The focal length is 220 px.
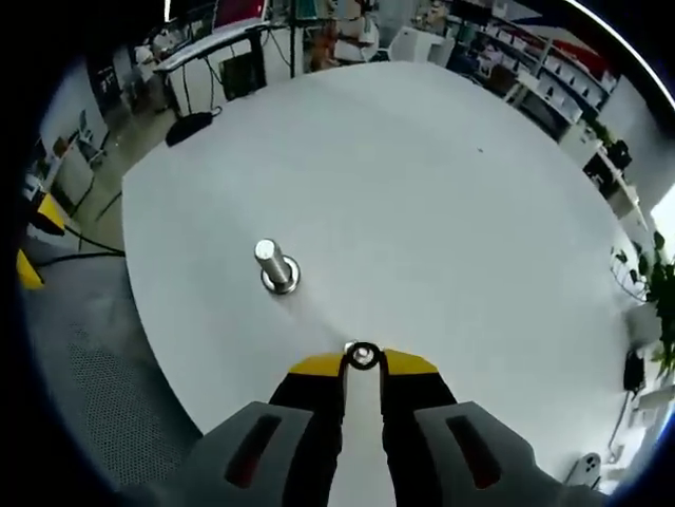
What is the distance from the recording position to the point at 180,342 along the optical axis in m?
0.17

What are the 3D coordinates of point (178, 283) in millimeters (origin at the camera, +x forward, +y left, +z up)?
(193, 196, -33)

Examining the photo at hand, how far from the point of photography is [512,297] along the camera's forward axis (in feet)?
0.72

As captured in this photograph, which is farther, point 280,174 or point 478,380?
point 280,174

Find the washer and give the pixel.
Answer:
(363, 356)

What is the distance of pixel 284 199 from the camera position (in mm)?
253

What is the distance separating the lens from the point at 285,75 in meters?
1.59

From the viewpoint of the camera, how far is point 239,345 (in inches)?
6.92

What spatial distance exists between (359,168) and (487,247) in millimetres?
199

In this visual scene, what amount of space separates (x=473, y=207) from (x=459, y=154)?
0.404 ft

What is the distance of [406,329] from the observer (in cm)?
19.8

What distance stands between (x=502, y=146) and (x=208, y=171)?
1.920 ft

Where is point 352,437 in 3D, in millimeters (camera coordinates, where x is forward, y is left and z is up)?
(148, 0, -163)

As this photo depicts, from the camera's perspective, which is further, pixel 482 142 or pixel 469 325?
pixel 482 142

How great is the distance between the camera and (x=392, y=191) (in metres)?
0.27

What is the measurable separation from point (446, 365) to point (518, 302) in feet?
0.43

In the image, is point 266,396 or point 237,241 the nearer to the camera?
point 266,396

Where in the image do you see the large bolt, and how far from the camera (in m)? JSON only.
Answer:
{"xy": [277, 267], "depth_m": 0.163}

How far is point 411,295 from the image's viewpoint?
0.21m
